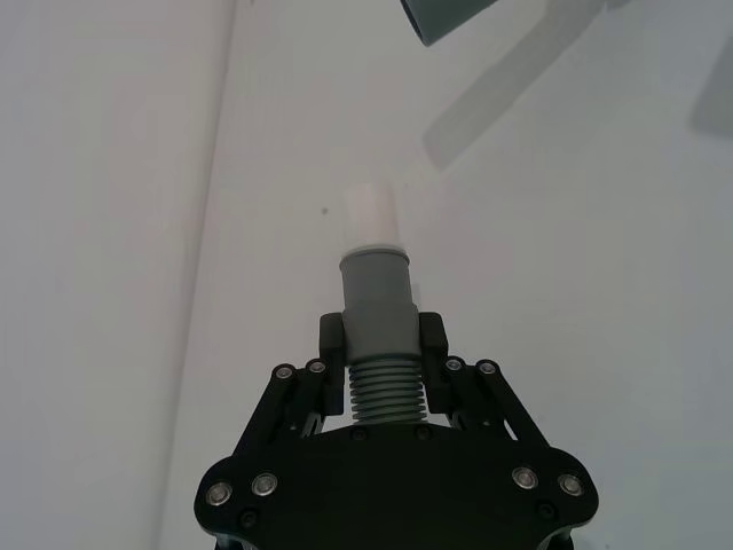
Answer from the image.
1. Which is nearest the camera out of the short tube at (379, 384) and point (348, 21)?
The short tube at (379, 384).
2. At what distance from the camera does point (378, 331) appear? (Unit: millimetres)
Approximately 134mm.
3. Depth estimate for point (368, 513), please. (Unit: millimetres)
Approximately 78mm.
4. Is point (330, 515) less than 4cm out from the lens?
Nope.
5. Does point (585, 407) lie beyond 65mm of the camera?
Yep.
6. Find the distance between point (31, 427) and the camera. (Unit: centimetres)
Approximately 33.3cm.
